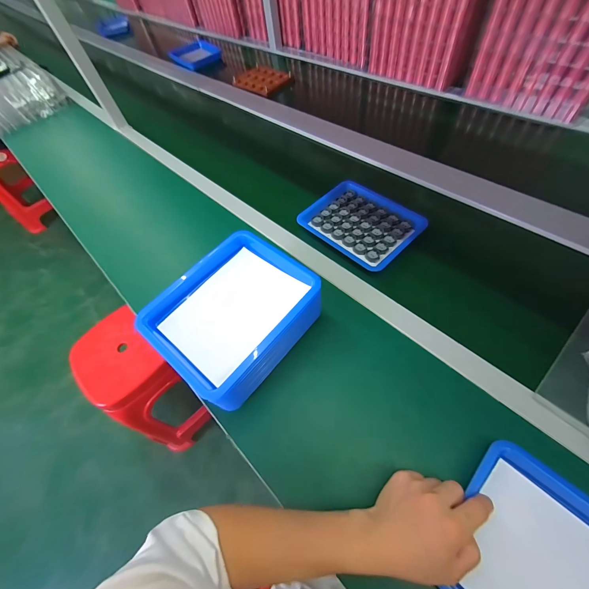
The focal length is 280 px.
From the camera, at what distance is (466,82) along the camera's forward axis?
77.7 centimetres

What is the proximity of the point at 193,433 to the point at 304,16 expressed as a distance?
1.587m

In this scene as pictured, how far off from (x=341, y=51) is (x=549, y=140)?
734 mm

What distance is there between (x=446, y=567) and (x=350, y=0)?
1.328 m

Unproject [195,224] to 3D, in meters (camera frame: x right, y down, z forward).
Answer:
(-0.452, -0.321, 1.270)

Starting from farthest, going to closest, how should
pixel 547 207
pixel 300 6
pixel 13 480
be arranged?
pixel 13 480, pixel 300 6, pixel 547 207

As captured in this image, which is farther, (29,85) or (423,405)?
(29,85)

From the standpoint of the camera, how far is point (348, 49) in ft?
3.190

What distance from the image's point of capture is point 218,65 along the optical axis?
121.9 cm

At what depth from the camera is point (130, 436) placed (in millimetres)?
1123

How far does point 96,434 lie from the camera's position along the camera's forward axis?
1150 mm

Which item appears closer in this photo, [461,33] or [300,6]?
[461,33]

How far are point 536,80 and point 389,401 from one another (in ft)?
2.818

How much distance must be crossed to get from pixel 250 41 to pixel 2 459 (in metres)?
2.095

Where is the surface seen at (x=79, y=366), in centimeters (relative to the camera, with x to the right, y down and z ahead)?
(-59.8, 20.0, 77.4)

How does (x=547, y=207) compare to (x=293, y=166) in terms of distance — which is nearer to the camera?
(x=547, y=207)

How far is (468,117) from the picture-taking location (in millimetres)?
833

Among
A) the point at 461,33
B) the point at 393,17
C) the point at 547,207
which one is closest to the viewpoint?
the point at 547,207

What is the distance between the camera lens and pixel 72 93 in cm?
107.9

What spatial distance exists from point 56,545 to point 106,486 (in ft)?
0.820

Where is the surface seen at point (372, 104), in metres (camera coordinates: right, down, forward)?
(0.283, -0.692, 1.013)

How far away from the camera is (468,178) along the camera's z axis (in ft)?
2.734

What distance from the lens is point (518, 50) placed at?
666 millimetres
